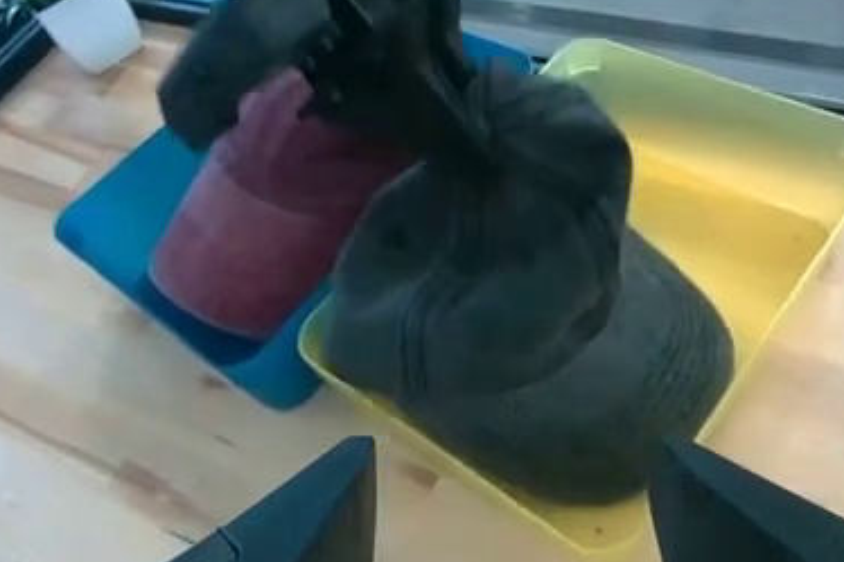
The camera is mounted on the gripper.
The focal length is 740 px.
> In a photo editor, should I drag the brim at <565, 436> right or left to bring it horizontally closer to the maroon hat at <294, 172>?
left
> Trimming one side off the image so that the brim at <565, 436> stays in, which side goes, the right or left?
left
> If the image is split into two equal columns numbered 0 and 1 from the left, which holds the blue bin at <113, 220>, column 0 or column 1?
column 0
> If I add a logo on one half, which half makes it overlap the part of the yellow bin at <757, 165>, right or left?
right
